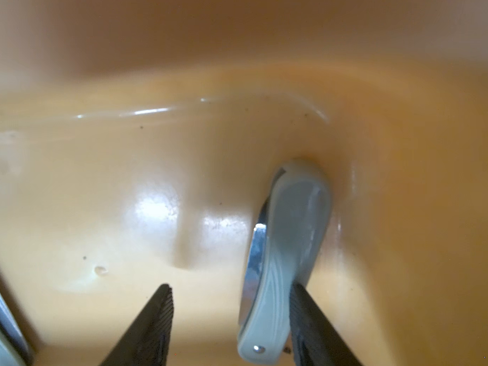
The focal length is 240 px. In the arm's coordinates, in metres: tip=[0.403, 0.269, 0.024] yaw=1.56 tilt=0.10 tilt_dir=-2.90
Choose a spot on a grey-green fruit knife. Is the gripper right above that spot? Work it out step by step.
Grey-green fruit knife: pixel (283, 258)
Spot straight below the gripper: (228, 276)
Gap right in the picture ≈ 0.020 m
Gap up in the picture ≈ 0.020 m
Picture right, in the arm's axes = (cos(yaw), sin(yaw)) = (cos(1.56), sin(1.56)) = (0.011, 1.000)
Picture up, in the arm's axes = (-sin(yaw), cos(yaw)) = (-1.000, 0.011)
Move = gap right × picture right + gap up × picture up = 0.020 × (0.011, 1.000) + 0.020 × (-1.000, 0.011) = (-0.020, 0.020) m
Target = tip + move = (0.403, 0.269) + (-0.020, 0.020) = (0.383, 0.289) m
Length of the move = √((-0.020)² + 0.020²) = 0.028 m
Lined up (within 0.02 m)? 0.028 ≥ 0.02, so no
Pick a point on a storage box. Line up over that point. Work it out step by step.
Storage box: pixel (103, 177)
Spot straight below the gripper: (228, 276)
Gap right in the picture ≈ -0.047 m
Gap up in the picture ≈ 0.044 m
Picture right, in the arm's axes = (cos(yaw), sin(yaw)) = (cos(1.56), sin(1.56)) = (0.011, 1.000)
Picture up, in the arm's axes = (-sin(yaw), cos(yaw)) = (-1.000, 0.011)
Move = gap right × picture right + gap up × picture up = -0.047 × (0.011, 1.000) + 0.044 × (-1.000, 0.011) = (-0.045, -0.047) m
Target = tip + move = (0.403, 0.269) + (-0.045, -0.047) = (0.358, 0.222) m
Length of the move = √((-0.045)² + (-0.047)²) = 0.065 m
Lined up before the move (within 0.02 m)? 0.065 ≥ 0.02, so no
